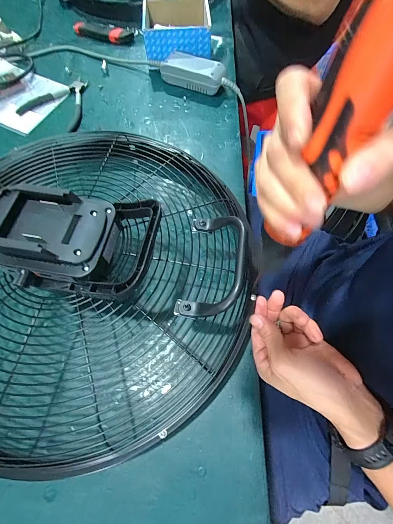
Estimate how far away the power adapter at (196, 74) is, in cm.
51.6
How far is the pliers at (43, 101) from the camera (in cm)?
50.0
